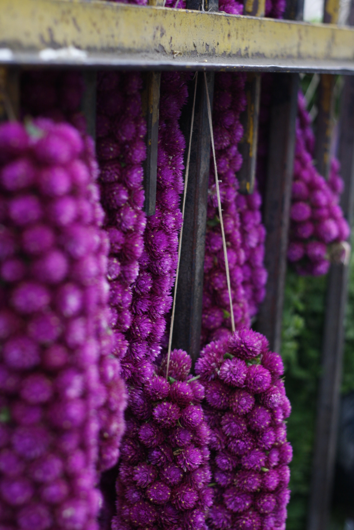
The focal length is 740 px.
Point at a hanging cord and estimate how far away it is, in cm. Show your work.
Pixel: (181, 231)
Opposite edges: (166, 377), (196, 74)
Apparent size = √((196 − 166)² + (377 − 74)²) = 304 px
Physical size ≈ 29.0 cm
Distance = focal length × physical size ÷ apparent size = 740 × 29.0 ÷ 304 = 70.6 cm
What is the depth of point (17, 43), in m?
0.51
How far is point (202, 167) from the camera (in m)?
0.71
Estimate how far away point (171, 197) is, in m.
0.68
